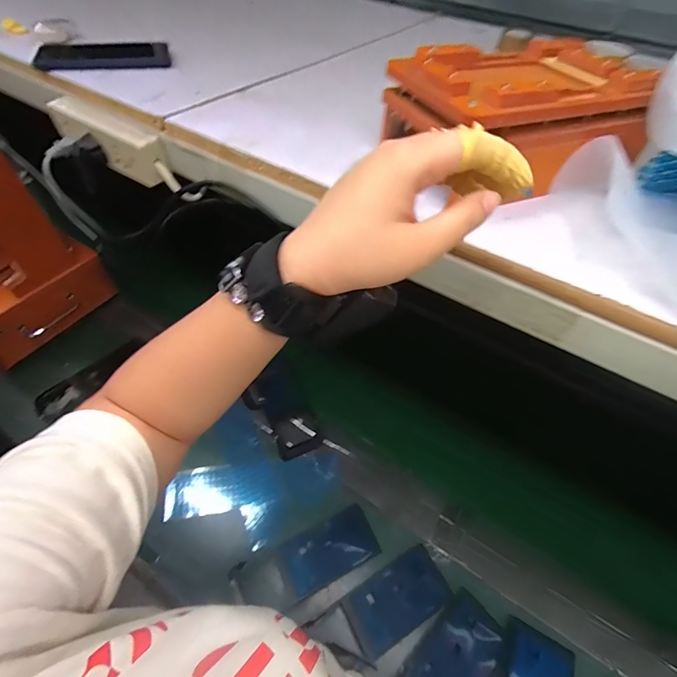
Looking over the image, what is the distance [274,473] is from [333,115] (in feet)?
1.841

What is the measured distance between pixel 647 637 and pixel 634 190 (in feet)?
1.962

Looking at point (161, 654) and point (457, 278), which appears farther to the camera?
point (457, 278)

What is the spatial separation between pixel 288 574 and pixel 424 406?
343mm

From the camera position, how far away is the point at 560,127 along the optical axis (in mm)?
321

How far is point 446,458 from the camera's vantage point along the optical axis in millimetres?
646

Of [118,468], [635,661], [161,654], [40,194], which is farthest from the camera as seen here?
[40,194]

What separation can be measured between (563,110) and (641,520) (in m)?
0.552

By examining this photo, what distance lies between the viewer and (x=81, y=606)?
7.02 inches

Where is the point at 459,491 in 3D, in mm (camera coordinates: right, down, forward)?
(203, 257, 624)

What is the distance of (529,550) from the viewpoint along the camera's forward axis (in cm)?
57.0

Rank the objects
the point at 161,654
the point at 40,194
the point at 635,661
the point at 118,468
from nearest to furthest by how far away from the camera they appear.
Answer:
the point at 161,654 → the point at 118,468 → the point at 635,661 → the point at 40,194

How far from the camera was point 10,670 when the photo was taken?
14.4 cm

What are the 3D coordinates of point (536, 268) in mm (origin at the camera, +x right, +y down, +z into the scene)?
(155, -55, 288)

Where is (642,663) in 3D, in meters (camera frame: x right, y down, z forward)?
(0.414, 0.442, 0.503)

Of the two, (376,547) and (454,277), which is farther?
(376,547)

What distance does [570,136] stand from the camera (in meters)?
0.323

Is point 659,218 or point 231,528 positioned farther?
point 231,528

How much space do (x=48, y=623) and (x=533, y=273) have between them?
350mm

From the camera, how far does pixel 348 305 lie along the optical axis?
645 mm

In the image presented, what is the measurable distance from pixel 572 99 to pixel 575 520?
560 mm

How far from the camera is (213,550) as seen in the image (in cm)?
56.2

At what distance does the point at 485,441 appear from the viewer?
640 millimetres
